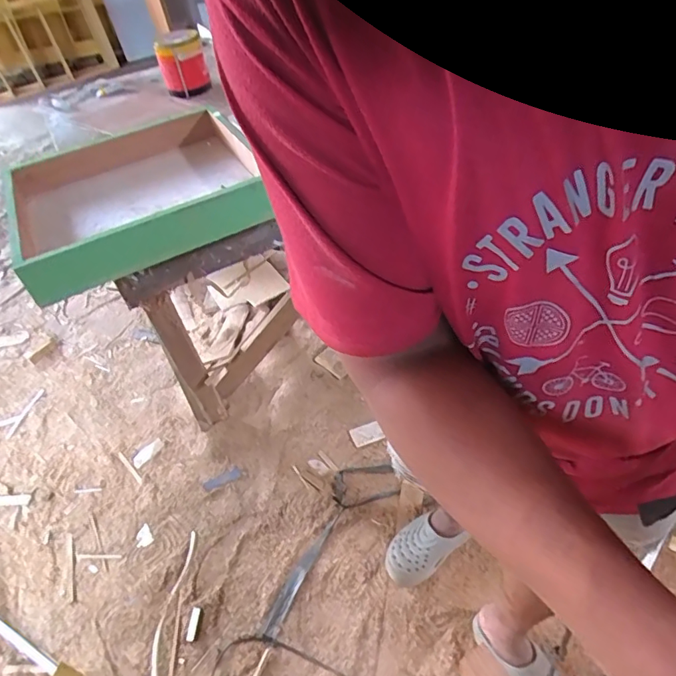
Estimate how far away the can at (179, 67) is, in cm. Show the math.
Endpoints: (174, 30), (191, 96)
Actual span ≈ 23.1 cm
Span in the image = sqrt((191 - 174)^2 + (96 - 30)^2) = 68 px
Focal length ≈ 490 px
Depth = focal length * actual span / span in the image = 490 * 23.1 / 68 = 166.5 cm
